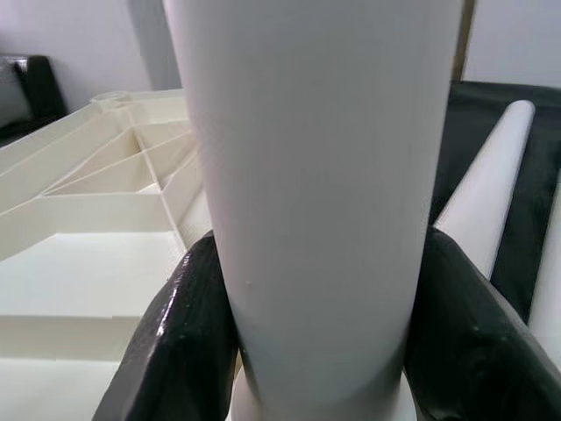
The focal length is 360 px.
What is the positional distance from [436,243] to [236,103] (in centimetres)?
4.6

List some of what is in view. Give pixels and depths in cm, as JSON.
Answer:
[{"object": "leg", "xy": [316, 174], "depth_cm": 5.1}]

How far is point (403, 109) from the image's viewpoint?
5.1cm

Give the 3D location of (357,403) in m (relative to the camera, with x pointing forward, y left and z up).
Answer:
(0.067, -0.015, -0.038)

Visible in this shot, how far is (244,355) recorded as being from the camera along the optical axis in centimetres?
6.8

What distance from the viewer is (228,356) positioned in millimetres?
64

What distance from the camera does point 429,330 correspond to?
62 mm

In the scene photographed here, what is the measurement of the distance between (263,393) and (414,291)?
0.036 m

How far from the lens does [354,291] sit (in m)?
0.056

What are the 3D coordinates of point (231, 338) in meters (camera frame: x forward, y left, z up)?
(0.066, 0.009, -0.025)

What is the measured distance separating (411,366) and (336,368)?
1.6 centimetres

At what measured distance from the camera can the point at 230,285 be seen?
0.062 metres

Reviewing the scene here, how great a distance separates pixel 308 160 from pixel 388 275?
0.024 m

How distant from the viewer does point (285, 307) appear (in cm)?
5.8

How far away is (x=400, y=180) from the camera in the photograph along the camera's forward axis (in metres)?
0.053
